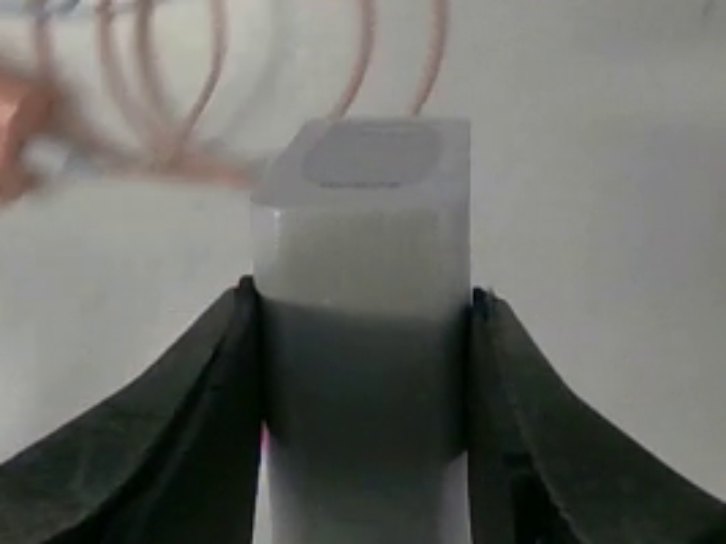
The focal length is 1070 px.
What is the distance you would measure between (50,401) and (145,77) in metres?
0.122

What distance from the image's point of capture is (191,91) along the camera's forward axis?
1.179 ft

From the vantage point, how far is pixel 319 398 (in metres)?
0.142

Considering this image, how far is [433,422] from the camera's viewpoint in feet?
0.465

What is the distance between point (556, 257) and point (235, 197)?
11.0cm

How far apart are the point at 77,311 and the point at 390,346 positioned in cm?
26.6

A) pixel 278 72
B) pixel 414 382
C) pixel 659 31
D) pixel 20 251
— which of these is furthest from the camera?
pixel 20 251

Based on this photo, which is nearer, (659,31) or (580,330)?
(659,31)

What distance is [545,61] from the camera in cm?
33.8

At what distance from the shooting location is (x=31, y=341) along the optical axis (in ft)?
1.273

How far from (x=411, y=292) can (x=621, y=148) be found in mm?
223

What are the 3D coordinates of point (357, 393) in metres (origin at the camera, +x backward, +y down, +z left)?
(-0.141, 0.016, 0.001)

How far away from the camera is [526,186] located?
34.8cm

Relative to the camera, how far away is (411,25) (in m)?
0.343

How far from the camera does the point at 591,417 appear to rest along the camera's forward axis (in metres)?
0.099

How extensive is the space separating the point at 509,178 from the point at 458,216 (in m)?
0.217

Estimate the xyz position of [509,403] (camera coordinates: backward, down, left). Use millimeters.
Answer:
(-102, 12, -14)

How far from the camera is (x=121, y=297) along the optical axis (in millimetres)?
379

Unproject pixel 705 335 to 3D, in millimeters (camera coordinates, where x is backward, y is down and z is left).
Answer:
(-348, 21, -112)

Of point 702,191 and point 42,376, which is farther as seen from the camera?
point 42,376

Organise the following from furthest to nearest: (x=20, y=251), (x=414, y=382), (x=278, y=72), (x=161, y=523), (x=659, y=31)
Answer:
(x=20, y=251) > (x=278, y=72) > (x=659, y=31) > (x=414, y=382) > (x=161, y=523)

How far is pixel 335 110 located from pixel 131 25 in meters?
0.075

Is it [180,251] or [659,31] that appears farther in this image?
[180,251]
